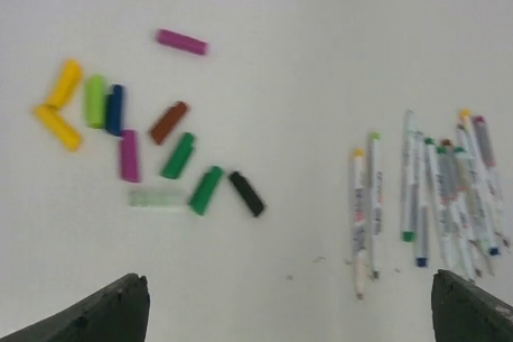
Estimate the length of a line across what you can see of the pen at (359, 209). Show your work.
True size ≈ 13.5 cm
Endpoints: (359, 149), (359, 298)
Size in pixels = 298 - 149 = 149 px
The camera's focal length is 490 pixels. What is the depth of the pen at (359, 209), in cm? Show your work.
Distance = focal length * true size / size in pixels = 490 * 13.5 / 149 = 44.4 cm
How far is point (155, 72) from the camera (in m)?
0.40
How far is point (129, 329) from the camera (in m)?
0.13
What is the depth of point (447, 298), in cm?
13.2
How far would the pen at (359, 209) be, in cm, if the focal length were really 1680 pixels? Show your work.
Distance = focal length * true size / size in pixels = 1680 * 13.5 / 149 = 152.2 cm
